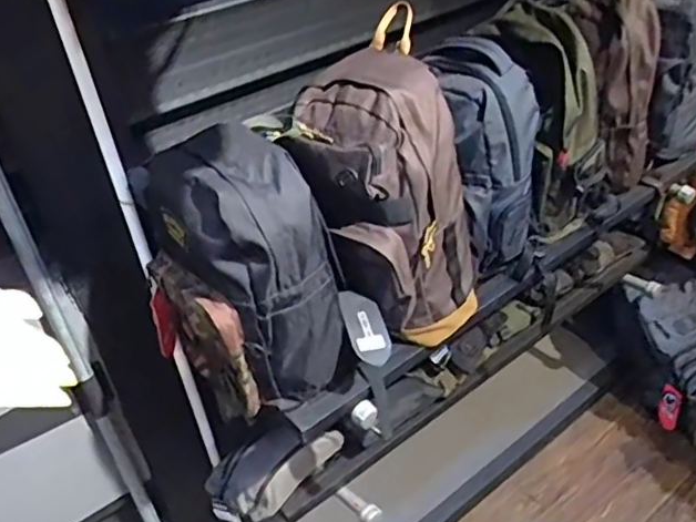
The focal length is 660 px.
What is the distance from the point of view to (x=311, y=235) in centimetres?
93.6

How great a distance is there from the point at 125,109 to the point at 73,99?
0.381ft

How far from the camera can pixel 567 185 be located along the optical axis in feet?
4.168

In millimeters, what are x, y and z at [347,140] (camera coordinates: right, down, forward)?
(-1, -176, 961)

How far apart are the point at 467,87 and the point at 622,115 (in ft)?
1.420

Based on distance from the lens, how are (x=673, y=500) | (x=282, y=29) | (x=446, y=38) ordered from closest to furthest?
(x=282, y=29) → (x=446, y=38) → (x=673, y=500)

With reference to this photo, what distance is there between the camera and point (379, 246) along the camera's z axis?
40.09 inches

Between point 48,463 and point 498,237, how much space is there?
0.944 m

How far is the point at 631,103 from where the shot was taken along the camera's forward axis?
1.370 meters

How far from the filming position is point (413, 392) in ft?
4.524

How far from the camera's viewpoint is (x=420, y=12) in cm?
138.1

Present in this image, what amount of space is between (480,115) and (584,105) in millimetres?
263

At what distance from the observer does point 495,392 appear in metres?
1.972

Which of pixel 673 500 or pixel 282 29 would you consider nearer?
pixel 282 29

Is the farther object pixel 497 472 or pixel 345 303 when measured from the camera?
pixel 497 472

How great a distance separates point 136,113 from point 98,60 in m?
0.101

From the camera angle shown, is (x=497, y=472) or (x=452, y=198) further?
(x=497, y=472)

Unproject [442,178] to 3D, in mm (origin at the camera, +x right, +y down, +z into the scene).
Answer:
(144, -125, 1004)

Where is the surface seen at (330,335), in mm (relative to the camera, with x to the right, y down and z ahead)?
(-26, 115, 1021)

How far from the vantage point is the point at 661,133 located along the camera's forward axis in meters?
1.509

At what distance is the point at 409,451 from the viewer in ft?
6.227

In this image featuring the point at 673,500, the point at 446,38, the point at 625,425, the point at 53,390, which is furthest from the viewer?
the point at 625,425

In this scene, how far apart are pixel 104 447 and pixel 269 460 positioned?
1.061 feet
